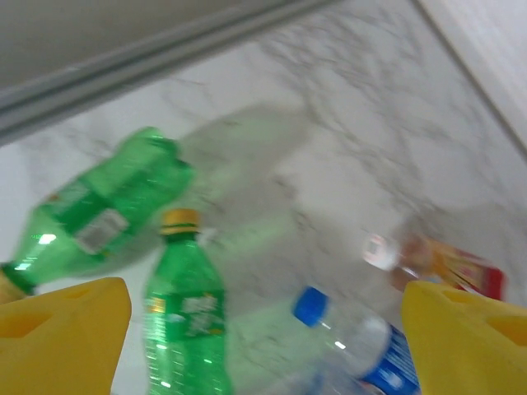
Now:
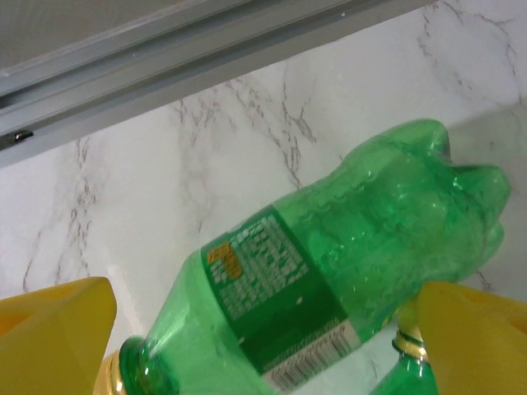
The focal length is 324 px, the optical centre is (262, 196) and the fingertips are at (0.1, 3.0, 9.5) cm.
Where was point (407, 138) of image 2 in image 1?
[142, 136]
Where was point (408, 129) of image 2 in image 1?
[144, 132]
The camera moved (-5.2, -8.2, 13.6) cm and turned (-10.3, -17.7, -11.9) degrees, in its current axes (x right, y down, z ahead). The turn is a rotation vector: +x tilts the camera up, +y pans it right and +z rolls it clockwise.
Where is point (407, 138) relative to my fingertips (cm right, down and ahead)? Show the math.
Same point in image 1: (142, 136)
Lens distortion: small
With the camera's turn undone = (142, 136) rotated by (10.3, 17.7, 11.9) degrees = (264, 65)
Shift in x = 264 − 407 = -143 px
Pixels from centre = 264 − 262 = 2 px
Depth = (focal length × move right − pixels from centre × move ahead) ÷ shift = (324 × (-5.2) − 2 × 13.6) ÷ (-143) = (-1684.8 − 27.2) ÷ (-143) = -1712 ÷ (-143) = 12.0 cm
Right of the camera = (x − centre x) × depth ÷ focal length = (407 − 262) × 12.0 ÷ 324 = 5.4 cm
Down from the camera = (y − centre y) × depth ÷ focal length = (138 − 196) × 12.0 ÷ 324 = -2.1 cm
From the fingertips = (right, down, depth) − fingertips = (5.4, -2.1, 12.0) − (0.1, 3.0, 9.5) = (5.3, -5.1, 2.5) cm
If I closed now, would that point be between the fingertips? no
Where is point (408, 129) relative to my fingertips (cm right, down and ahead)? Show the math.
Same point in image 1: (144, 132)
Lens distortion: small
With the camera's turn undone = (144, 132) rotated by (10.3, 17.7, 11.9) degrees = (266, 61)
Shift in x = 266 − 408 = -142 px
Pixels from centre = 266 − 262 = 4 px
Depth = (focal length × move right − pixels from centre × move ahead) ÷ shift = (324 × (-5.2) − 4 × 13.6) ÷ (-142) = (-1684.8 − 54.4) ÷ (-142) = -1739.2 ÷ (-142) = 12.2 cm
Right of the camera = (x − centre x) × depth ÷ focal length = (408 − 262) × 12.2 ÷ 324 = 5.5 cm
Down from the camera = (y − centre y) × depth ÷ focal length = (129 − 196) × 12.2 ÷ 324 = -2.5 cm
From the fingertips = (right, down, depth) − fingertips = (5.5, -2.5, 12.2) − (0.1, 3.0, 9.5) = (5.4, -5.5, 2.7) cm
If I closed now, would that point be between the fingertips? no
